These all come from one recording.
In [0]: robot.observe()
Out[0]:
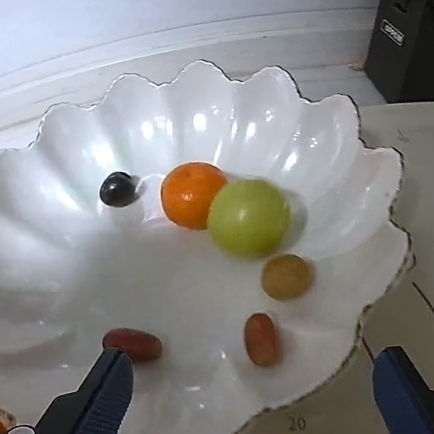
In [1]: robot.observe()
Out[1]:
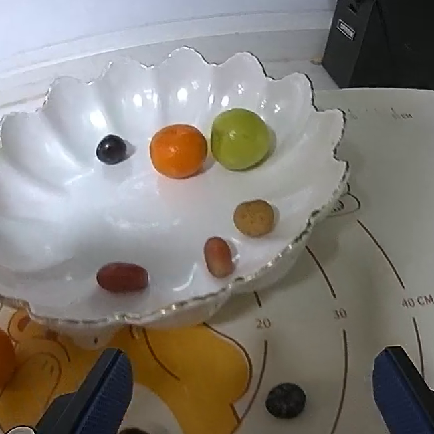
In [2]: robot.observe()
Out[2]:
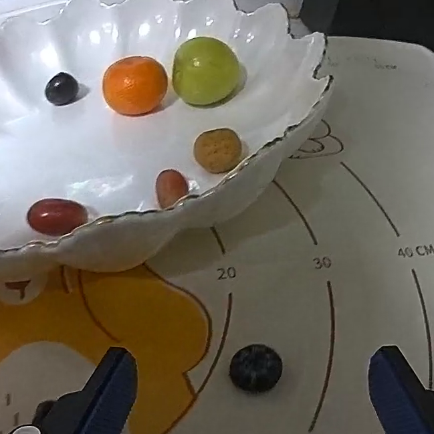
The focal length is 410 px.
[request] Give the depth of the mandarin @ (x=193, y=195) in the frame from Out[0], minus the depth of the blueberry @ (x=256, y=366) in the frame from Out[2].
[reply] 9.5 centimetres.
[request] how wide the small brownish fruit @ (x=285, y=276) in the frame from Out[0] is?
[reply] 2.9 centimetres.
